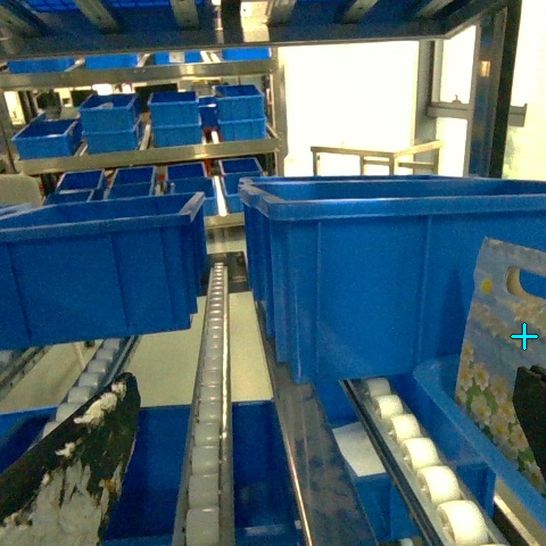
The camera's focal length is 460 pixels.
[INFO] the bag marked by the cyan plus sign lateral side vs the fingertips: Right
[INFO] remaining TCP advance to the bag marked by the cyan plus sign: 17.2 cm
